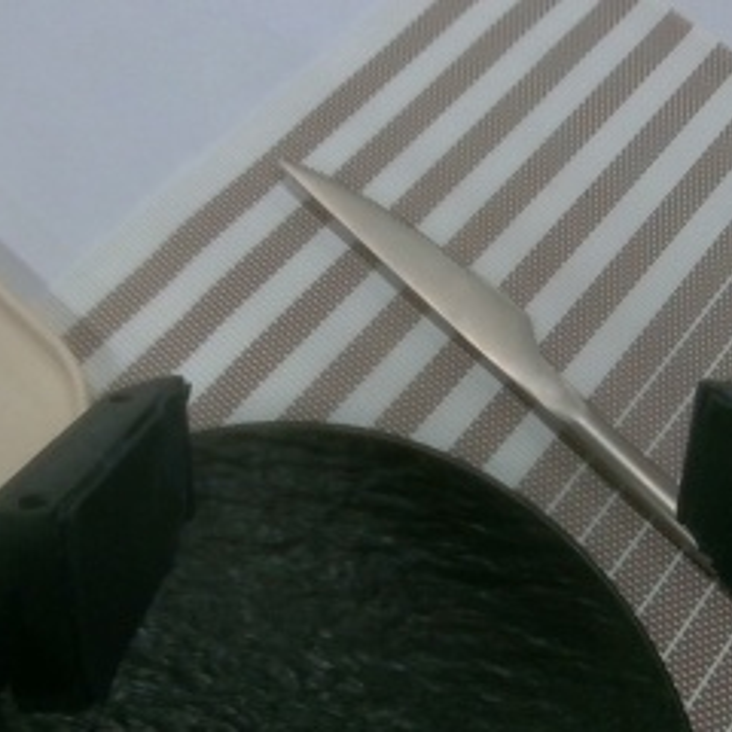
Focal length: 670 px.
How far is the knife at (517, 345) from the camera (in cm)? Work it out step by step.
True size ≈ 1.8 cm
Endpoints: (497, 367), (533, 330)
Apparent size = √((533 − 497)² + (367 − 330)²) = 52 px
Distance = focal length × true size ÷ apparent size = 670 × 1.8 ÷ 52 = 23.2 cm
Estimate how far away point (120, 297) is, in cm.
21.5
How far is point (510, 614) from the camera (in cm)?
18.1
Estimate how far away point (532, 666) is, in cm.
17.8
